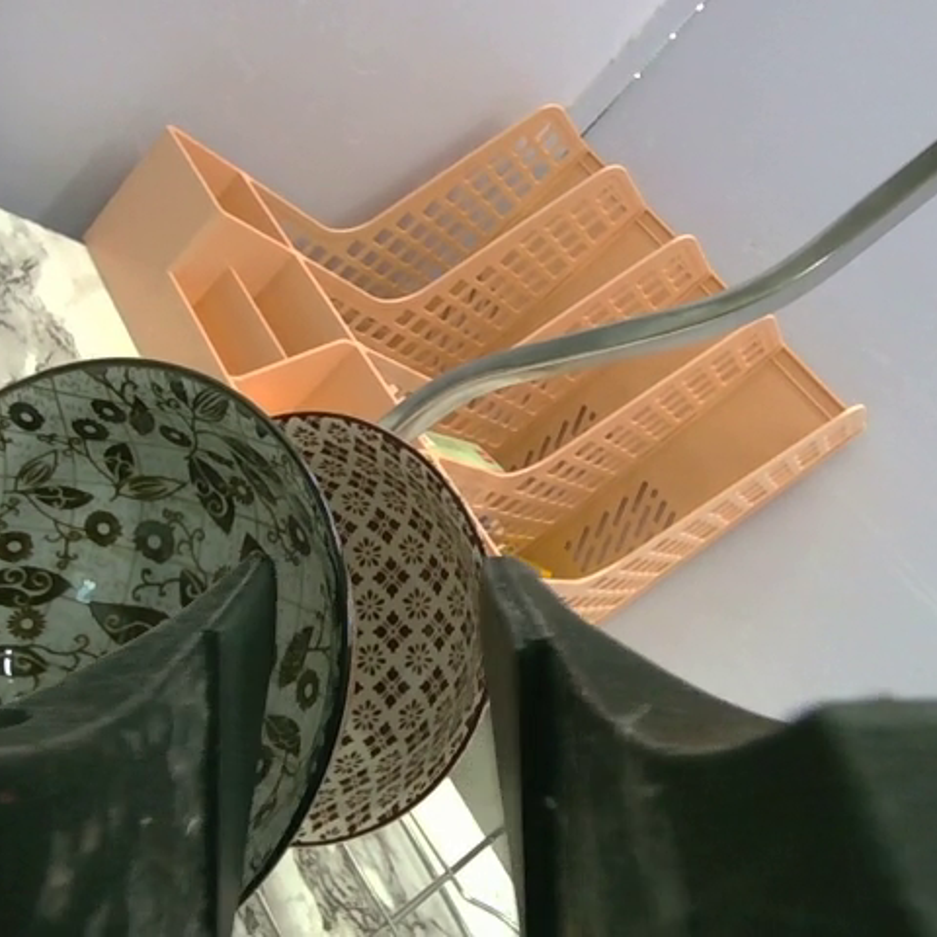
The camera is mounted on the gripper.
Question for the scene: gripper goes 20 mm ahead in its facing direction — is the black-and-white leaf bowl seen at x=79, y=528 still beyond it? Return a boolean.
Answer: True
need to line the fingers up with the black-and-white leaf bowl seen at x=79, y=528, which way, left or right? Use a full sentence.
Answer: The side of the gripper that the black-and-white leaf bowl seen at x=79, y=528 is on is the left.
